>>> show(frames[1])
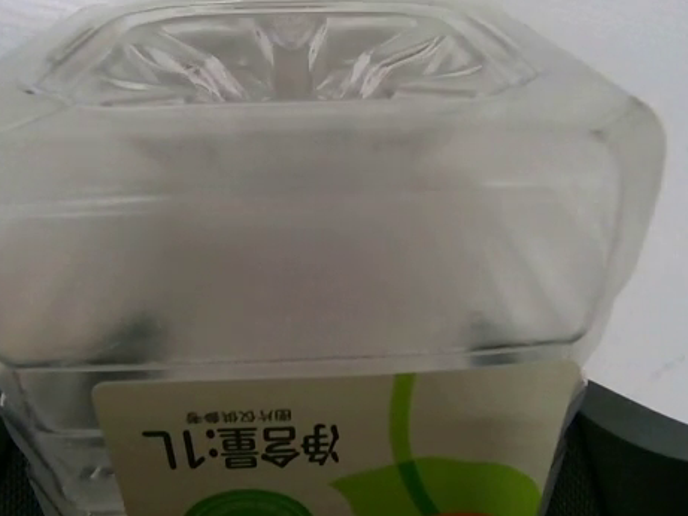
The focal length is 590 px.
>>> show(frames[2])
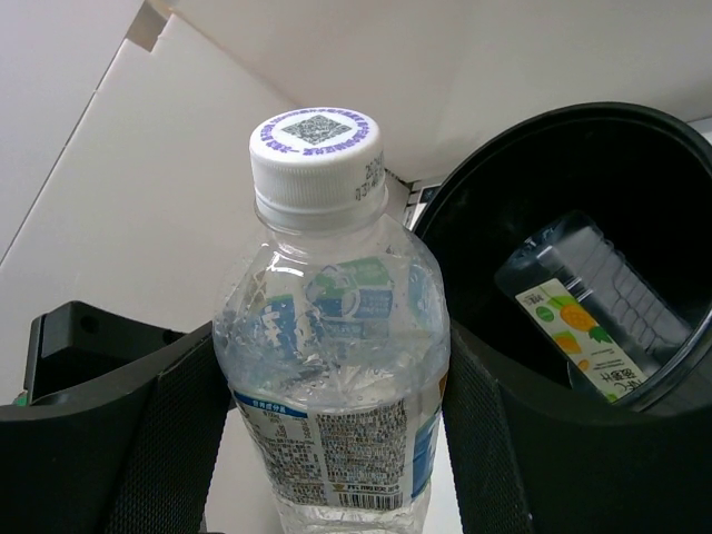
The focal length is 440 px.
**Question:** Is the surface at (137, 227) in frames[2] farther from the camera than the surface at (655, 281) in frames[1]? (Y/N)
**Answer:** Y.

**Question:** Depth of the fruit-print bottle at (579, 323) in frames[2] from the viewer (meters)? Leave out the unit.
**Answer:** 0.354

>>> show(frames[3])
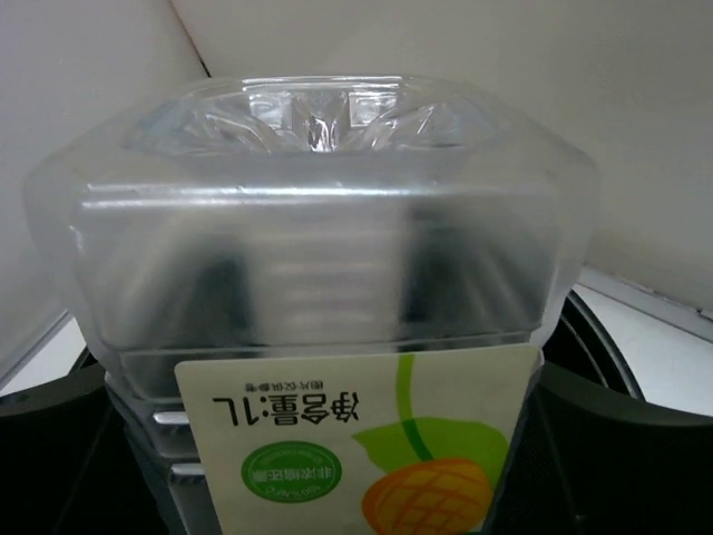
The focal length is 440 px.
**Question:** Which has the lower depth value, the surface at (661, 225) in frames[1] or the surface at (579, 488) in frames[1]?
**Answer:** surface at (579, 488) in frames[1]

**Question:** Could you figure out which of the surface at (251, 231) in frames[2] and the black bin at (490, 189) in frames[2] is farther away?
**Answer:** surface at (251, 231) in frames[2]

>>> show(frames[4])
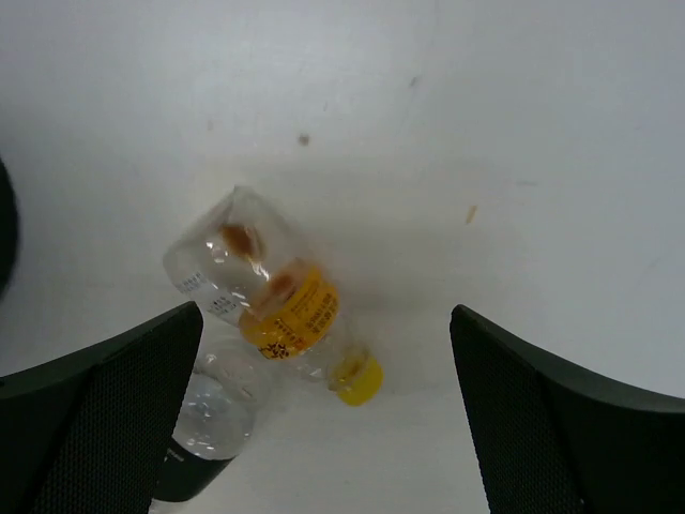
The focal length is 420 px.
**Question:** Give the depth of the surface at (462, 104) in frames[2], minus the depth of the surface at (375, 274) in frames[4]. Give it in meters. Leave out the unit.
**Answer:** 0.365

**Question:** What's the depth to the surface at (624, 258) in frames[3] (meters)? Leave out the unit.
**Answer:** 0.422

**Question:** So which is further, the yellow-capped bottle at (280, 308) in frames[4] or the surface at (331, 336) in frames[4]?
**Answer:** surface at (331, 336) in frames[4]

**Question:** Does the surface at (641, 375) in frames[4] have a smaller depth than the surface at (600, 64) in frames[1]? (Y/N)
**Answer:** N.

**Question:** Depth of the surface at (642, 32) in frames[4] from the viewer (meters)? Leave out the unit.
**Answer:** 0.242

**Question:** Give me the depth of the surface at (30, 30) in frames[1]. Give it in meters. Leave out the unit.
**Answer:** 0.148

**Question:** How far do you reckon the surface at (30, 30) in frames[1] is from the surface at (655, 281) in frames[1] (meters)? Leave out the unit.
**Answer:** 0.226

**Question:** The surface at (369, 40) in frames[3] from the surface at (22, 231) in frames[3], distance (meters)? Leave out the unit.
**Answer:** 0.482

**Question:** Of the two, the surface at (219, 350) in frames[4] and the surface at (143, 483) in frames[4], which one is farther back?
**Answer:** surface at (219, 350) in frames[4]

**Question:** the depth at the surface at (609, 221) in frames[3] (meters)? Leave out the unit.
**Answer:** 0.396

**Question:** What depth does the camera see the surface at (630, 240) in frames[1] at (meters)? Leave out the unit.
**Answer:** 0.215

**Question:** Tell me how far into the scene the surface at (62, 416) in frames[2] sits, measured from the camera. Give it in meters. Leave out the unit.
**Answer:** 0.063

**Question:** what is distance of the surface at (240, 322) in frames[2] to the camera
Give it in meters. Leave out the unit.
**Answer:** 0.111

